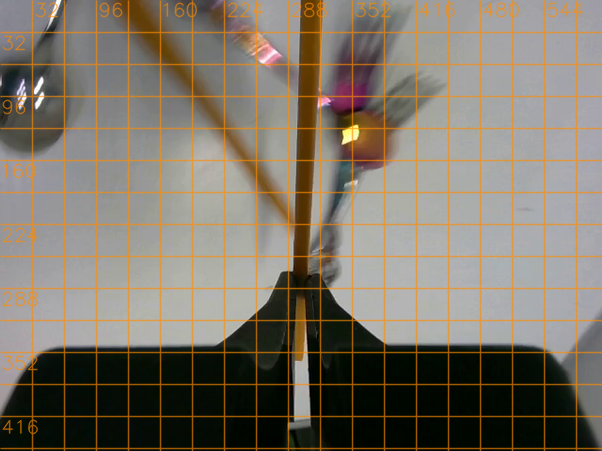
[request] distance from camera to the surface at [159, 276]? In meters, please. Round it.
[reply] Roughly 0.25 metres.
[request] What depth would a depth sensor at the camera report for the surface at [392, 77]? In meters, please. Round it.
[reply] Roughly 0.22 metres.
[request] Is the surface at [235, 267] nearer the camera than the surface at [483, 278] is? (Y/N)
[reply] Y.
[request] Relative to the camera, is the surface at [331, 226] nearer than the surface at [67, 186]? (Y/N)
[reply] N.
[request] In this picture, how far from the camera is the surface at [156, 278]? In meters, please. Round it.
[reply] Roughly 0.25 metres.
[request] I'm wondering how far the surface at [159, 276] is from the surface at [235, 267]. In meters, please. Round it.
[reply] Roughly 0.05 metres.
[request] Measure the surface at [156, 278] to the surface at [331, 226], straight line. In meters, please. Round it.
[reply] Roughly 0.12 metres.
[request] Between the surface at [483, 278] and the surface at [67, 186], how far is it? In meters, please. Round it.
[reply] Roughly 0.33 metres.
